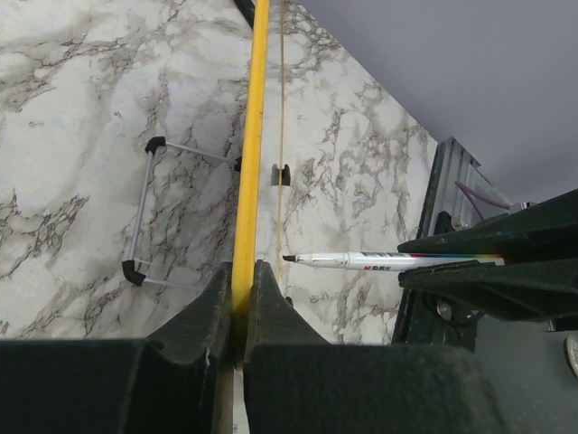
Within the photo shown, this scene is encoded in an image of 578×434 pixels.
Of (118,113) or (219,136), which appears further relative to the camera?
(219,136)

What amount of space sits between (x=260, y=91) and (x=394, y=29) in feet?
2.16

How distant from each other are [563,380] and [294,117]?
0.64m

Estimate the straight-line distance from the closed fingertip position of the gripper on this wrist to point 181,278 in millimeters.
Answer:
237

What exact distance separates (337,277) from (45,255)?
0.32 m

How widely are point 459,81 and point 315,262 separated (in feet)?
2.16

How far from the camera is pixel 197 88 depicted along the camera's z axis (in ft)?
1.56

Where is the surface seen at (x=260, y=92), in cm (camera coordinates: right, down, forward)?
(-1.1, -4.7, 14.9)

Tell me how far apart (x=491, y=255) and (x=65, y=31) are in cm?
44.5

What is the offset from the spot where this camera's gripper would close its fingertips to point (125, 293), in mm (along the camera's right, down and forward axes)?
(-125, 46, 182)

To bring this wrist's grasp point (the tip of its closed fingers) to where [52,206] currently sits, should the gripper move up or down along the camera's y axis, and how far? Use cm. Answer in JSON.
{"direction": "up", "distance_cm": 3.0}

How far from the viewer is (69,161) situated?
34.6 cm

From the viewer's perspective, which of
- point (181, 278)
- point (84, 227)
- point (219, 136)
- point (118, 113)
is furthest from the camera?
point (219, 136)

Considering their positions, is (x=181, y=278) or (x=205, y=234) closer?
(x=181, y=278)

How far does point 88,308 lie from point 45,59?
0.25 meters

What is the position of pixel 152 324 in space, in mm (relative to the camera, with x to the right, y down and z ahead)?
(-120, 94, 333)

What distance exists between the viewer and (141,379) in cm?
3.2

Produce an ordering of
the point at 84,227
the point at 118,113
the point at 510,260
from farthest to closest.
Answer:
the point at 118,113 > the point at 84,227 > the point at 510,260

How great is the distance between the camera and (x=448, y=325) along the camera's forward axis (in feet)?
1.86

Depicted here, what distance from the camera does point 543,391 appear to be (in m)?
0.64

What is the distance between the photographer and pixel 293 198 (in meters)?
0.50

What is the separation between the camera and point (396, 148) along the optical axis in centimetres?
69.3

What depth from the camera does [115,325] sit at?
315mm

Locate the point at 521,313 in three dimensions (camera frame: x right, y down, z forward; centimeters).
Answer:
(13.3, 5.5, 23.1)

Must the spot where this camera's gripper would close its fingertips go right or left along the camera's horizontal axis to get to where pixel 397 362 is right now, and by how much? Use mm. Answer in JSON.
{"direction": "right", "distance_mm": 26}

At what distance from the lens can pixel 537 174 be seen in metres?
0.81

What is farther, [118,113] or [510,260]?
[118,113]
